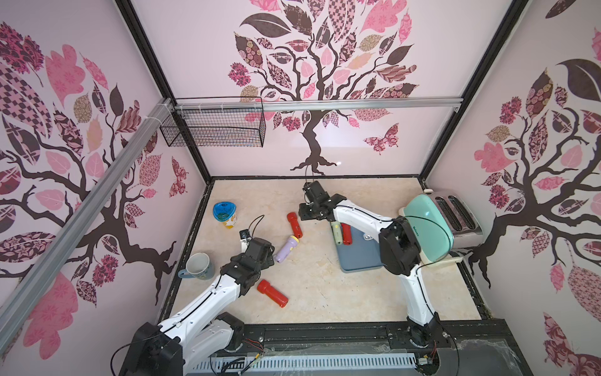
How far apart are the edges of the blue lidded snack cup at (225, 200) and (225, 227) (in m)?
0.12
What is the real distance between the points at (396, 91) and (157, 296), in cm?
123.7
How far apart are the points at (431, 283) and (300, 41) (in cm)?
101.4
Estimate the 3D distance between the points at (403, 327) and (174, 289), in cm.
87.2
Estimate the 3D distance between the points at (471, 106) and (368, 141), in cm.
43.0
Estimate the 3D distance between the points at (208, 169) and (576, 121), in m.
1.37
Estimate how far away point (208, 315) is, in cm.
49.2
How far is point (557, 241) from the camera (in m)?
0.62
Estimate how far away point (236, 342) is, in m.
0.66
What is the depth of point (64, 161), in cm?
53.1
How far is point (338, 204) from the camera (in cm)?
70.5
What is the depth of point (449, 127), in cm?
102.3
